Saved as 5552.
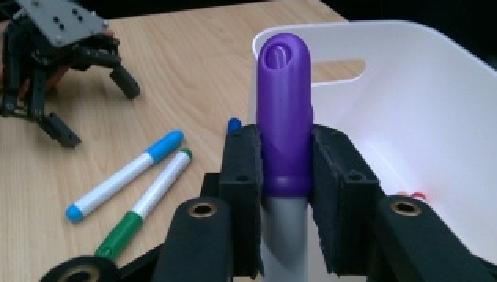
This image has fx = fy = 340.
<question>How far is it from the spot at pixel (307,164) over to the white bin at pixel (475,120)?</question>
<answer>Roughly 25.4 centimetres.</answer>
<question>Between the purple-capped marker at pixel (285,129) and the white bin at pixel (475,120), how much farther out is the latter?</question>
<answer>Roughly 18.4 centimetres.</answer>
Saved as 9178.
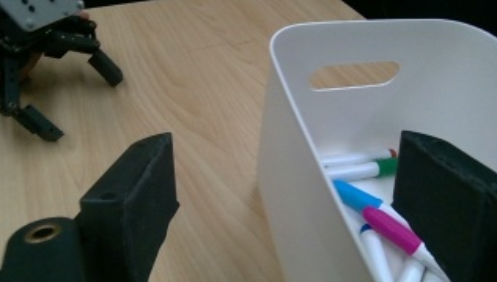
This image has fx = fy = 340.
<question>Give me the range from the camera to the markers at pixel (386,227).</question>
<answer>Roughly 27.2 centimetres.</answer>
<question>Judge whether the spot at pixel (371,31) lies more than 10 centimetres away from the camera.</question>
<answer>Yes.</answer>
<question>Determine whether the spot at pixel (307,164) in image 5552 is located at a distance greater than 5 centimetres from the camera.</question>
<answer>Yes.</answer>
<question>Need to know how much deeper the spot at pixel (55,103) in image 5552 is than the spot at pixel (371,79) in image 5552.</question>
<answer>Roughly 6.2 centimetres.</answer>
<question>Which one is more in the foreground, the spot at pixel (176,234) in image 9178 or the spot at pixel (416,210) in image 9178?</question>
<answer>The spot at pixel (416,210) in image 9178.</answer>
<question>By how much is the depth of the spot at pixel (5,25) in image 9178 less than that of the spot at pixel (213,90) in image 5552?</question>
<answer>16.4 centimetres.</answer>
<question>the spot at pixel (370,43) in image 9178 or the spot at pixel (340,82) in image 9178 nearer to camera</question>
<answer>The spot at pixel (370,43) in image 9178.</answer>
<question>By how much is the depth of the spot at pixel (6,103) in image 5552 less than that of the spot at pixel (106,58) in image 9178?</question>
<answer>5.9 centimetres.</answer>
